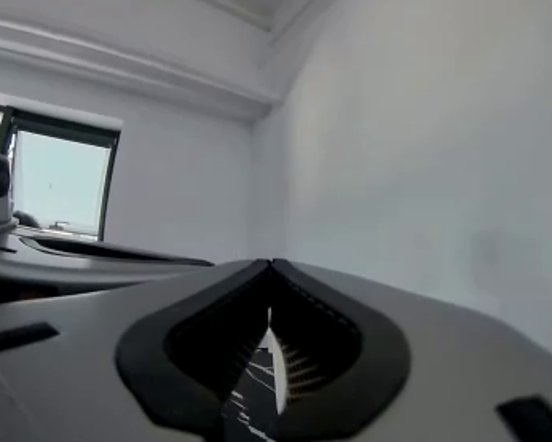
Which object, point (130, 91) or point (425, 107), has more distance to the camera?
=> Point (130, 91).
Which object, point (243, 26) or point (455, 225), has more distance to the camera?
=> Point (243, 26).
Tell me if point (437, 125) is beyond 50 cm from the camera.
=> Yes.
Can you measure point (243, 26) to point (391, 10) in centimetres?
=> 158.2 cm.
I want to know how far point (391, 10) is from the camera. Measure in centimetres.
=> 79.8 cm.
